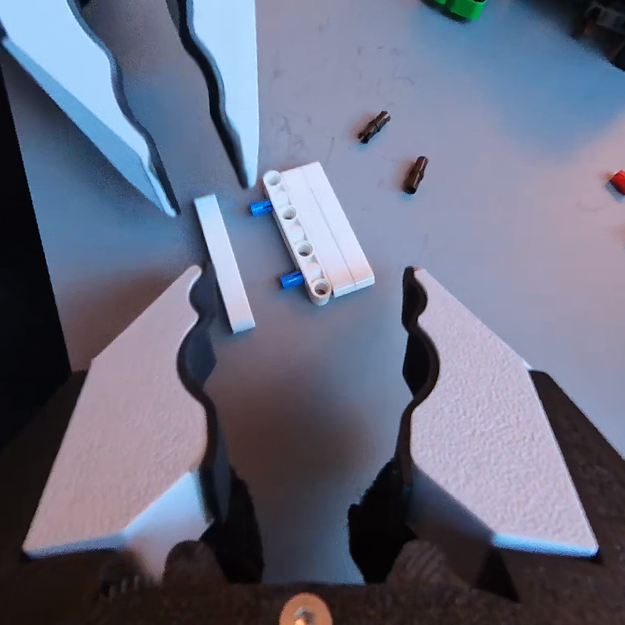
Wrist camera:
So how far away from us is the surface at <615, 4> in this picture? Use a full sentence. -> Measured from the camera, the surface at <615, 4> is 209 millimetres away.
Not the pixel distance, the real one: how far is the surface at <466, 288> from the surface at <136, 350>? Use a full sentence. -> The segment joining the surface at <466, 288> and the surface at <136, 350> has a length of 121 millimetres.
Depth check: which is nearer the camera, the surface at <124, 572> or the surface at <82, 200>? Use a full sentence. -> Of the surface at <124, 572> and the surface at <82, 200>, the shallower in depth is the surface at <124, 572>.
How far does the surface at <136, 350> lie from the point of view of this shot? Tell me briefly. -> The depth of the surface at <136, 350> is 97 millimetres.
Need depth of the surface at <466, 288> from the camera. Use a full sentence. -> Looking through the camera, the surface at <466, 288> is about 168 millimetres away.
What's the z-distance of the surface at <81, 179> from the camera? Use a full sentence. -> Measured from the camera, the surface at <81, 179> is 176 millimetres away.
Estimate the distance that separates the surface at <615, 4> and the surface at <82, 200>. Use a full sentence. -> Taking depth into account, the surface at <615, 4> and the surface at <82, 200> are 254 millimetres apart.
